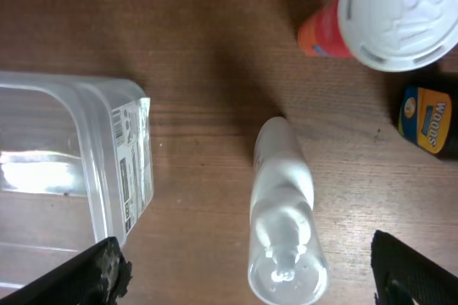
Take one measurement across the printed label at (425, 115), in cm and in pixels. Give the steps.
True size: about 3.5 cm
Edges: (418, 145), (432, 90)
Apparent size = sqrt((432 - 418)^2 + (145 - 90)^2) = 57 px
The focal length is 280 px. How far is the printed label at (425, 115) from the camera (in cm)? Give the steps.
Depth = focal length * true size / apparent size = 280 * 3.5 / 57 = 17.2 cm
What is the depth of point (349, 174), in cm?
23.3
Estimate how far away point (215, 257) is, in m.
0.28
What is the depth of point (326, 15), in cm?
12.2
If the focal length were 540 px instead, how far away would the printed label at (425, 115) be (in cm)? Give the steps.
Depth = focal length * true size / apparent size = 540 * 3.5 / 57 = 33.2 cm
